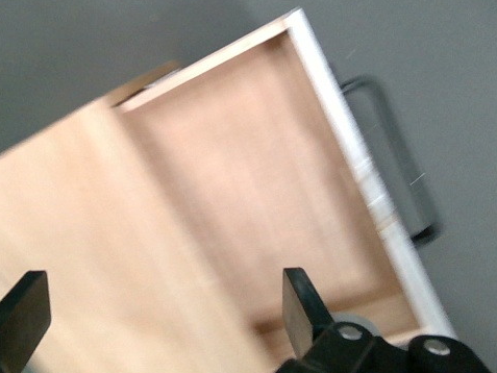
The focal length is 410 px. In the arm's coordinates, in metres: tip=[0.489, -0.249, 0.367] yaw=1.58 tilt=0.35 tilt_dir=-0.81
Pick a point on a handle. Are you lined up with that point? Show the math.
Handle: at (367, 83)
Where the gripper would land: (245, 132)
Error right in the picture ≈ 0.121 m
Error up in the picture ≈ 0.024 m
Picture right, in the arm's axes = (cos(yaw), sin(yaw)) = (cos(1.58), sin(1.58)) = (-0.009, 1.000)
Picture up, in the arm's axes = (-sin(yaw), cos(yaw)) = (-1.000, -0.009)
Move = error right × picture right + error up × picture up = 0.121 × (-0.009, 1.000) + 0.024 × (-1.000, -0.009) = (-0.025, 0.121) m
Goal = tip + move = (0.489, -0.249) + (-0.025, 0.121) = (0.464, -0.128) m
Length of the move = √((-0.025)² + 0.121²) = 0.124 m
Lined up (within 0.02 m)? 0.124 ≥ 0.02, so no
